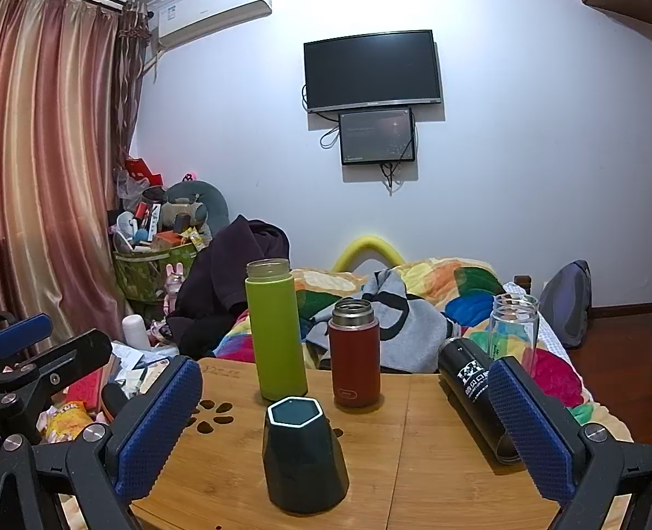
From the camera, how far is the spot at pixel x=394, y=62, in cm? 157.6 centimeters
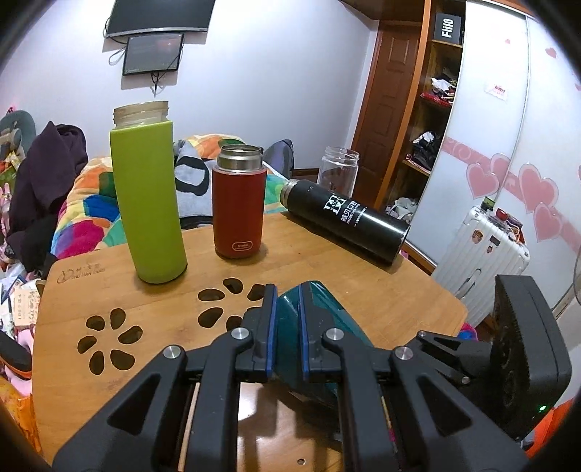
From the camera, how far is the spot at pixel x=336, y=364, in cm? 6.7 centimeters
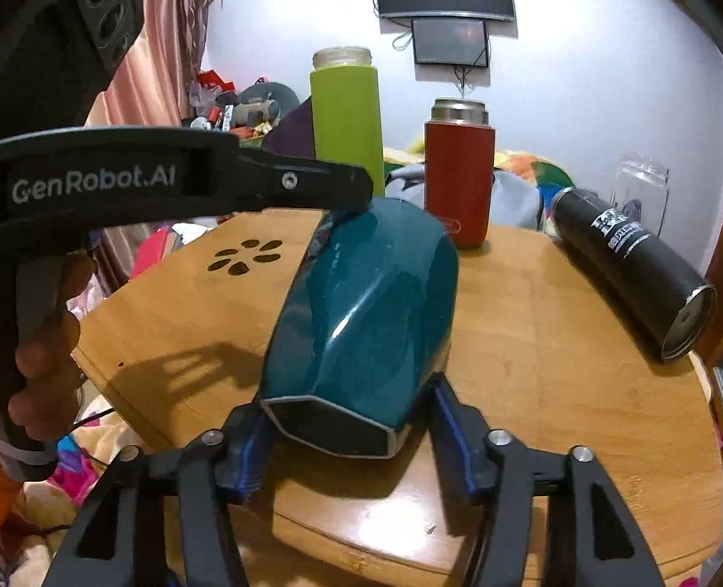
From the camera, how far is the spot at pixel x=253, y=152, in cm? 6.8 centimeters
